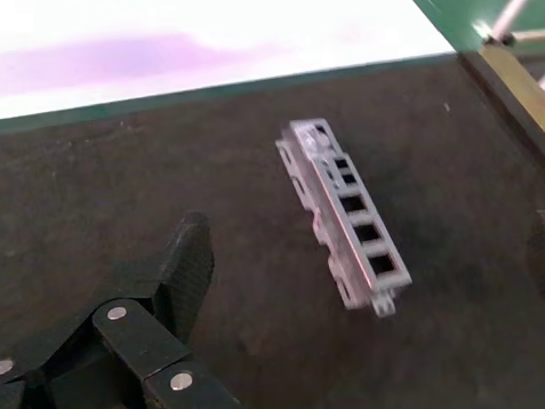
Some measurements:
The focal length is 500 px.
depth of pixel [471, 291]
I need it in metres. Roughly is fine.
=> 0.31m from the camera.
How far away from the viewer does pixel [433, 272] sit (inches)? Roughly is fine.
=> It's 12in away.
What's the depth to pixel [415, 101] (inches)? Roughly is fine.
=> 16in.
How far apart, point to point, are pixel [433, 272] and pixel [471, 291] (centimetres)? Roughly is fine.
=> Estimated: 3cm.
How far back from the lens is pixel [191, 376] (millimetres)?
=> The depth is 89mm.
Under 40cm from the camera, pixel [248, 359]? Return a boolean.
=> true
